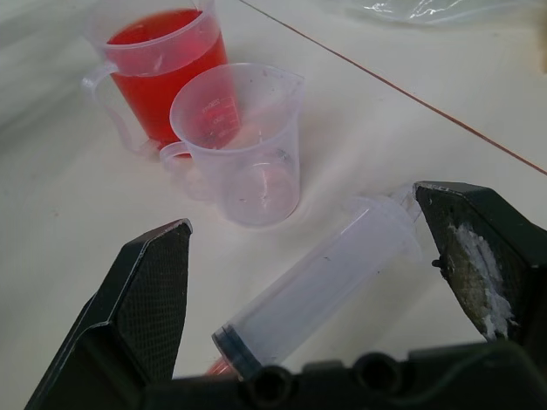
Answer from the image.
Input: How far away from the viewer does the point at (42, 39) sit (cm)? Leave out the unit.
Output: 41.3
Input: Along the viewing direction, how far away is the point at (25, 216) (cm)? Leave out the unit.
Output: 26.4
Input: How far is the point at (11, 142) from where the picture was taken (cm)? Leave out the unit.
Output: 31.2
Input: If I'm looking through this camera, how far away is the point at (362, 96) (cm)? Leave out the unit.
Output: 31.2
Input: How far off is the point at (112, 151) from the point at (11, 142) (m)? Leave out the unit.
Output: 0.105
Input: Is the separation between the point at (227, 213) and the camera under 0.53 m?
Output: yes
